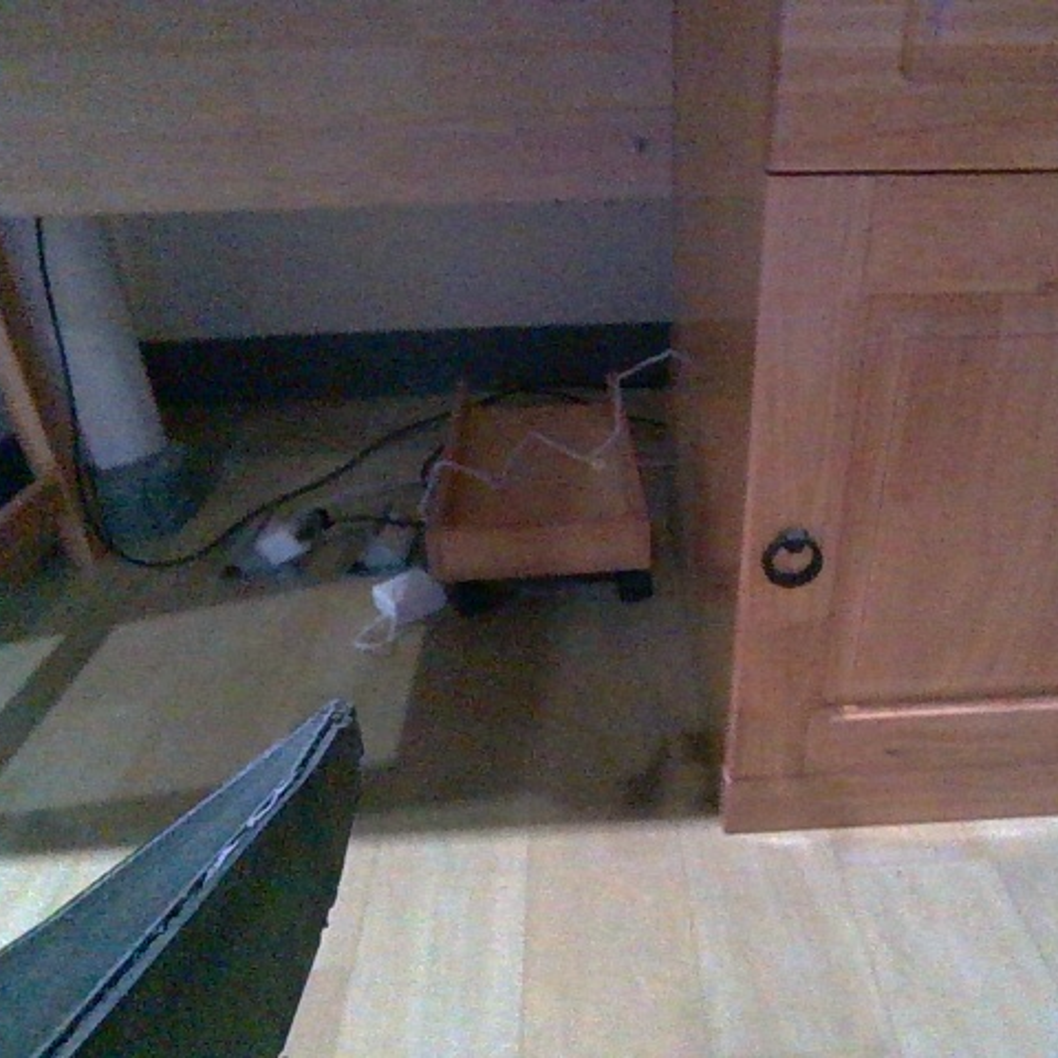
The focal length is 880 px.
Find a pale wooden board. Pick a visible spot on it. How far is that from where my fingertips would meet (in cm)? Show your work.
Where the fingertips would meet: pixel (706, 736), depth ≈ 10.0 cm
Pale wooden board: pixel (785, 970), depth ≈ 64.9 cm
Forward = object depth - fingertip depth = 64.9 - 10.0 = 54.9 cm
Right of the fingertips ≈ 10.2 cm
Down from the fingertips ≈ 29.8 cm
Distance = sqrt(forward^2 + right^2 + down^2) = sqrt(54.9^2 + 10.2^2 + 29.8^2) = 63.3 cm
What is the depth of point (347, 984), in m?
0.639
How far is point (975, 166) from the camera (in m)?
0.480
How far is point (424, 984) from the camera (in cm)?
64.0
